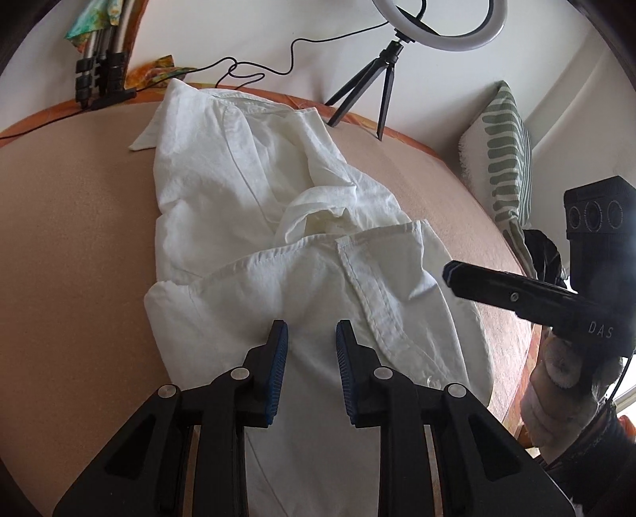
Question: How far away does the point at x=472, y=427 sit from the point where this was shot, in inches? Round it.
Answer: About 2 inches

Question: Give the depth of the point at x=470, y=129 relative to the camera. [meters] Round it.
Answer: About 0.60 meters

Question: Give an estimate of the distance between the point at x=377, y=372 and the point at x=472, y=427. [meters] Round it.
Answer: About 0.04 meters

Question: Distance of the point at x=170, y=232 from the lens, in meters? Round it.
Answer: About 0.12 meters

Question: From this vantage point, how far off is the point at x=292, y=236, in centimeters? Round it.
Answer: About 15 centimeters

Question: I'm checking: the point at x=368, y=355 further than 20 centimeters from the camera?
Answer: Nope

